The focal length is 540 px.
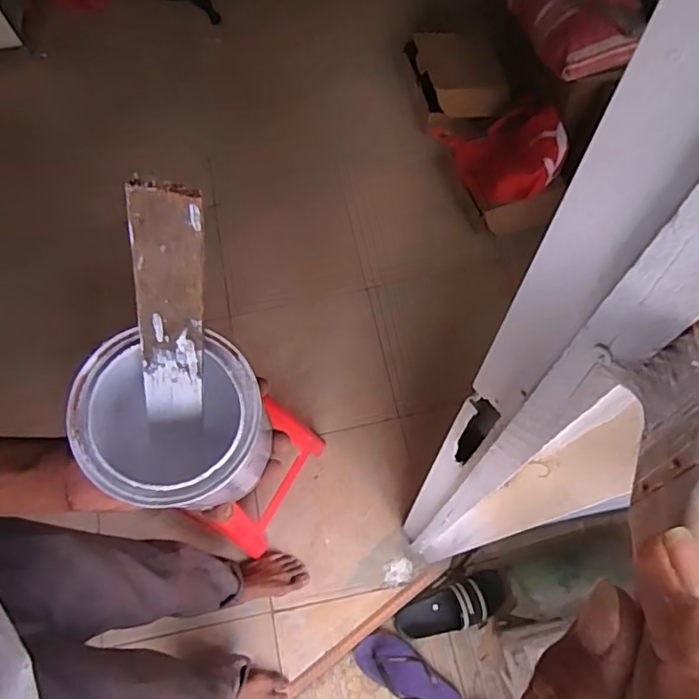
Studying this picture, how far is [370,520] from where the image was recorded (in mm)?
1305

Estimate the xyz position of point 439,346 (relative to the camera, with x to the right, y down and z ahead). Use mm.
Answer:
(247, -4, 1499)

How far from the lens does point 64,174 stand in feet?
7.002

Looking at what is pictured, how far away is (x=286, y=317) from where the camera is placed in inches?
64.47

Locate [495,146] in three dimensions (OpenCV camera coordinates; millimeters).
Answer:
(417, -576, 1602)

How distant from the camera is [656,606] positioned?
11.7cm

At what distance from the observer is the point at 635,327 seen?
176mm

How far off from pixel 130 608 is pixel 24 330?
173.7 cm

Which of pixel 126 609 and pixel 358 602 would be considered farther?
pixel 358 602

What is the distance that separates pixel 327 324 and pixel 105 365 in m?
1.315

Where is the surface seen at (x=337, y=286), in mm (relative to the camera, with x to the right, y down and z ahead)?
(-37, -185, 1663)

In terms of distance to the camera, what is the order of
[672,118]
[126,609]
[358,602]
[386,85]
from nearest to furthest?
1. [672,118]
2. [126,609]
3. [358,602]
4. [386,85]

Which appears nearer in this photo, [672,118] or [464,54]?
[672,118]

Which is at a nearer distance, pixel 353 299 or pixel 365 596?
pixel 365 596

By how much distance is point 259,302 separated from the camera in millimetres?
1659

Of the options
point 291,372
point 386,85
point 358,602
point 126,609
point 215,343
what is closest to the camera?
point 215,343

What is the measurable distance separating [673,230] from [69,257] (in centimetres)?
235.4

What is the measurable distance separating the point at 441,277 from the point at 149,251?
138.1 cm

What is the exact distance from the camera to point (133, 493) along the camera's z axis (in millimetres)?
292

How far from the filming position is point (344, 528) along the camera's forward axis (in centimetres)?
130.1

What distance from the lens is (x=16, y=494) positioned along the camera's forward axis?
15.25 inches

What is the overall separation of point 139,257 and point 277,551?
3.734ft

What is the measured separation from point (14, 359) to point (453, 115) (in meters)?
1.813
